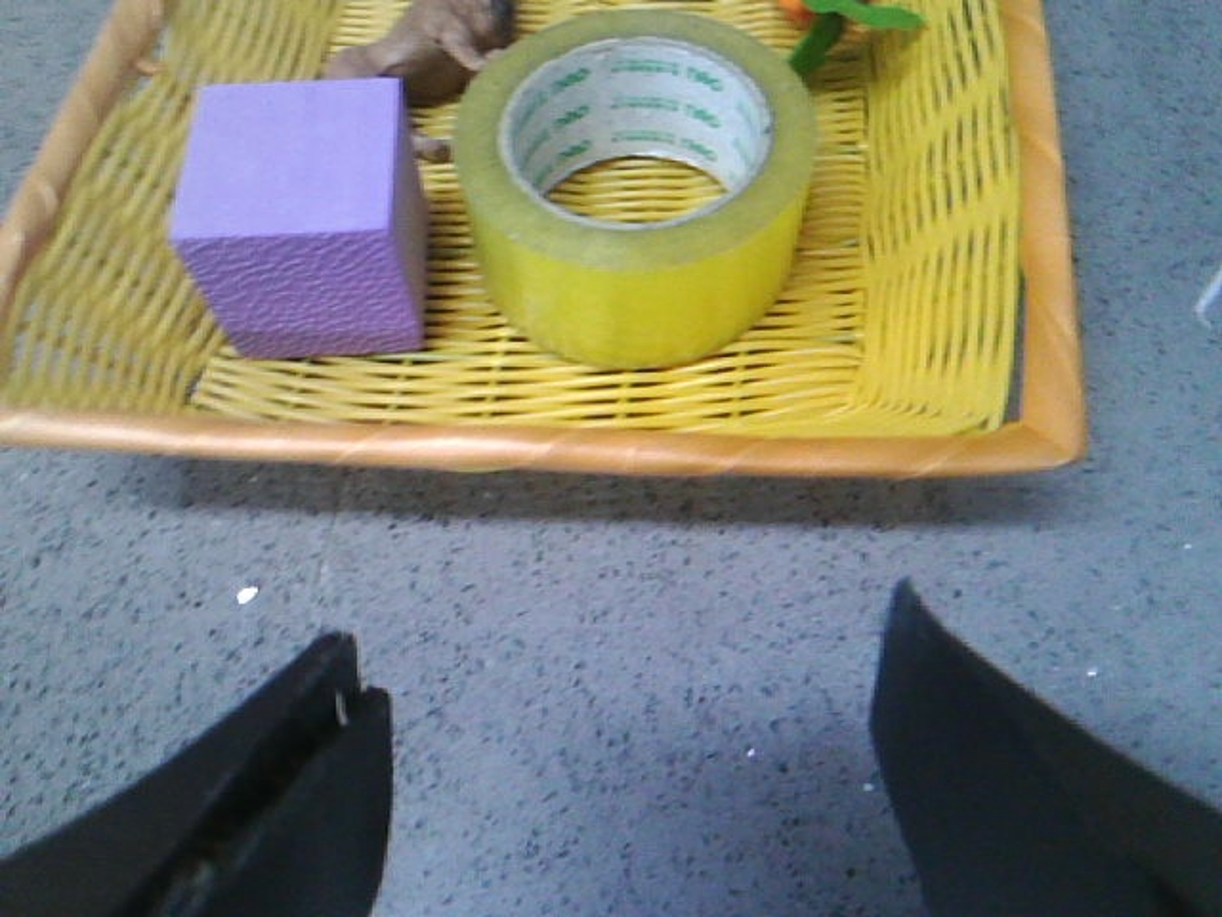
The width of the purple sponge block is 7.8 centimeters.
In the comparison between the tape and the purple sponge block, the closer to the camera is the purple sponge block.
